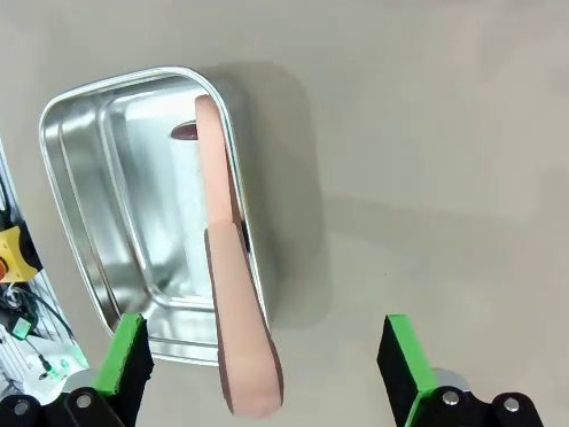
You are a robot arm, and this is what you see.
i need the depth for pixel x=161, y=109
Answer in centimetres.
25.6 cm
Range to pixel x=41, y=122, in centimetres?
21.5 cm
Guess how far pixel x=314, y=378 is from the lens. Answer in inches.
12.5 in
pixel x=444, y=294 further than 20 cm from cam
Yep
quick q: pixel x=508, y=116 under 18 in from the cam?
Yep
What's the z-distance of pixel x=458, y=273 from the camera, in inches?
9.9 in
